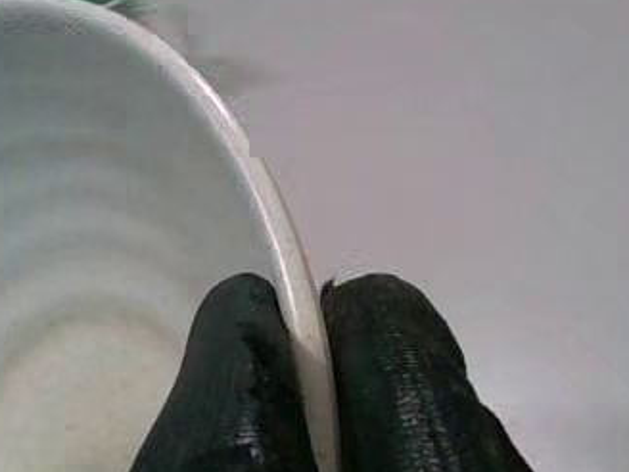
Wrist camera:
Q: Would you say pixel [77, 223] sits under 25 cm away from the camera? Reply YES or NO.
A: YES
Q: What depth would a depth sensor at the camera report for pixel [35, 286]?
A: 15.3 cm
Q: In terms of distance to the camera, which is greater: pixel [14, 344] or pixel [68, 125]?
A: pixel [14, 344]
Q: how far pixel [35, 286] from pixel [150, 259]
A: 3.2 cm
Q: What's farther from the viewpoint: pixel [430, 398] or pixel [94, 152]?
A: pixel [94, 152]
